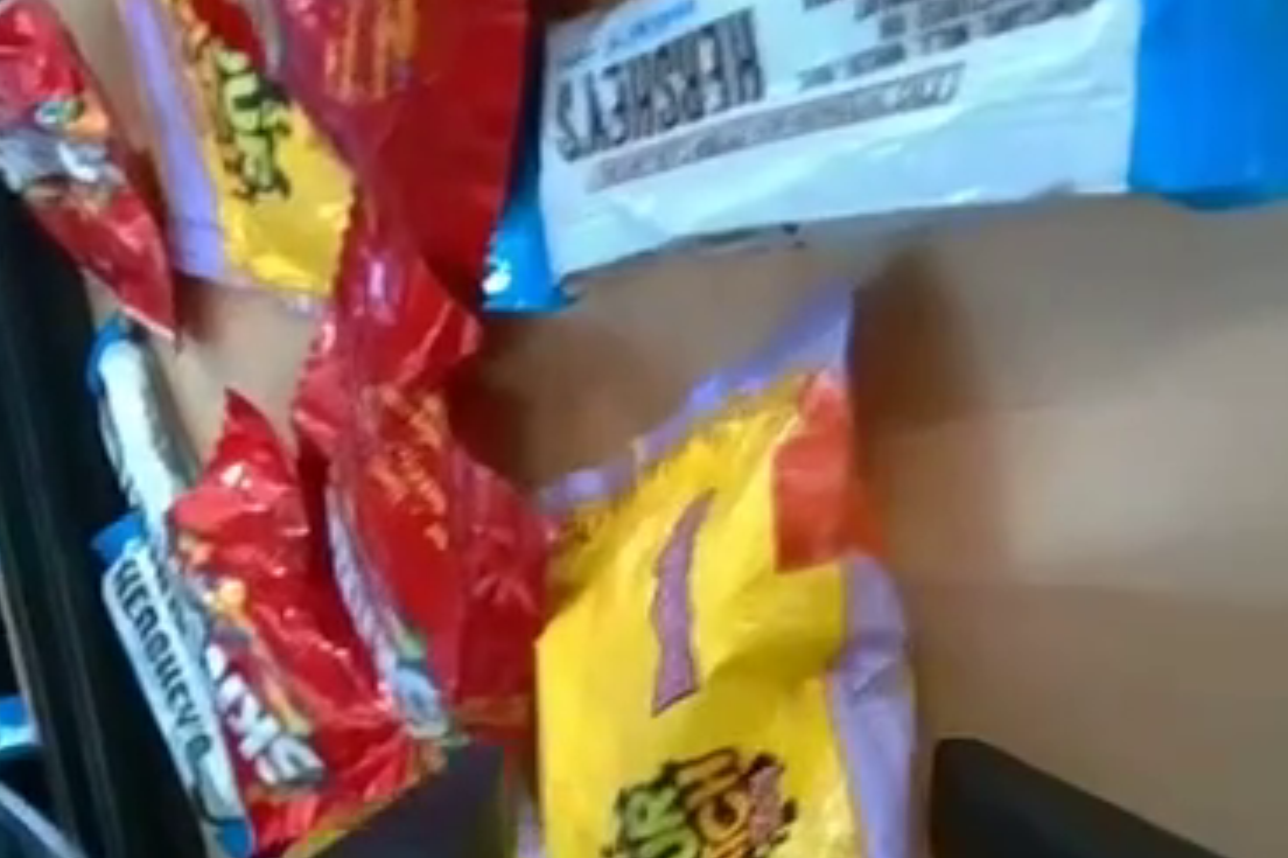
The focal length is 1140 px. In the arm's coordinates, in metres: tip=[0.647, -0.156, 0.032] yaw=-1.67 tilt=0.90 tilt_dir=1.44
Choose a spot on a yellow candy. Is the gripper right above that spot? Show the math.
Yellow candy: pixel (701, 786)
Where the gripper would land: (783, 772)
Gap right in the image ≈ -0.008 m
Gap up in the image ≈ -0.004 m
Image right, in the arm's axes = (cos(yaw), sin(yaw)) = (cos(-1.67), sin(-1.67)) = (-0.099, -0.995)
Image up, in the arm's axes = (-sin(yaw), cos(yaw)) = (0.995, -0.099)
Move = gap right · image right + gap up · image up = -0.008 · (-0.099, -0.995) + (-0.004) · (0.995, -0.099) = (-0.003, 0.008) m
New position = tip + move = (0.647, -0.156) + (-0.003, 0.008) = (0.644, -0.148) m
Distance to move = √((-0.003)² + 0.008²) = 0.009 m
Lined up (within 0.02 m)? 0.009 < 0.02, so yes
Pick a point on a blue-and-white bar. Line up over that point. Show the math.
Blue-and-white bar: pixel (901, 89)
Where the gripper would land: (783, 772)
Gap right in the image ≈ -0.001 m
Gap up in the image ≈ 0.062 m
Image right, in the arm's axes = (cos(yaw), sin(yaw)) = (cos(-1.67), sin(-1.67)) = (-0.099, -0.995)
Image up, in the arm's axes = (-sin(yaw), cos(yaw)) = (0.995, -0.099)
Move = gap right · image right + gap up · image up = -0.001 · (-0.099, -0.995) + 0.062 · (0.995, -0.099) = (0.062, -0.005) m
New position = tip + move = (0.647, -0.156) + (0.062, -0.005) = (0.709, -0.161) m
Distance to move = √(0.062² + (-0.005)²) = 0.062 m
Lined up to begin with (within 0.02 m)? 0.062 ≥ 0.02, so no
